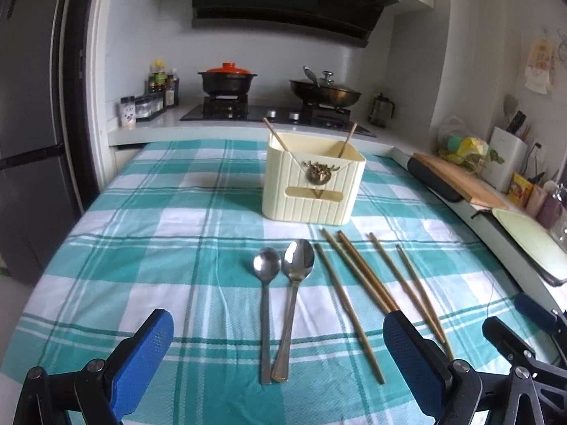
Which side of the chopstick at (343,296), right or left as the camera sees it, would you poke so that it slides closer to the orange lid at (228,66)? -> Right.
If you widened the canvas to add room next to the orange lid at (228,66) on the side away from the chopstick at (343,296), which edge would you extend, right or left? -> Left.
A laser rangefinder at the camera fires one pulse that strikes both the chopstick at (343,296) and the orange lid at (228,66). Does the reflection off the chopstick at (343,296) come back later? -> No.
